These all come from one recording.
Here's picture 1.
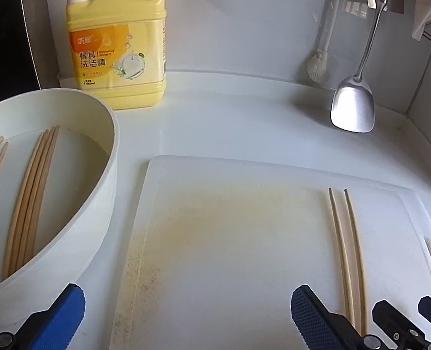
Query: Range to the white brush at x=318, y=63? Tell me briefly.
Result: 15.9 inches from the camera.
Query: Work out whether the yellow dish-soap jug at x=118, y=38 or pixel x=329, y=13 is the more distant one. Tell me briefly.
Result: Pixel x=329, y=13, I'd say.
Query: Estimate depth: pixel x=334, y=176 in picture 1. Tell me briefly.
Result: Close to 11.7 inches.
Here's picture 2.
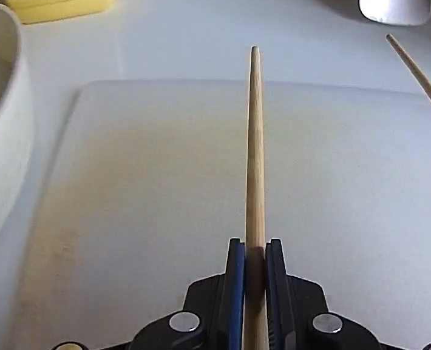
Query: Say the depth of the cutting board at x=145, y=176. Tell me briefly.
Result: Roughly 9.4 inches from the viewpoint.
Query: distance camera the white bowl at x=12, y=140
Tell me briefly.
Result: Its depth is about 8.0 inches.
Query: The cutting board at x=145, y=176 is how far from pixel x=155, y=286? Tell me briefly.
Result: Roughly 2.9 inches.
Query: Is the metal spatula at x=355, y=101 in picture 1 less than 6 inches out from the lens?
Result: No
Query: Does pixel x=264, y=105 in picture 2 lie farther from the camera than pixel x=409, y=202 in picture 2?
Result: Yes
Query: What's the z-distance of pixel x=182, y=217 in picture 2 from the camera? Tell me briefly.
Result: Close to 8.8 inches.
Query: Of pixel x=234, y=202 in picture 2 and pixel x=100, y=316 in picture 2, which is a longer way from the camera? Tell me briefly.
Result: That would be pixel x=234, y=202 in picture 2.
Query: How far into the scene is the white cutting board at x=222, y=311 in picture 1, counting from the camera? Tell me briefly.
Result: The white cutting board at x=222, y=311 in picture 1 sits about 6.6 inches away.
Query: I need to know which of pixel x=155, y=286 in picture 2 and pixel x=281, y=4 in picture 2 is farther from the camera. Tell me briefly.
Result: Pixel x=281, y=4 in picture 2, it's more distant.
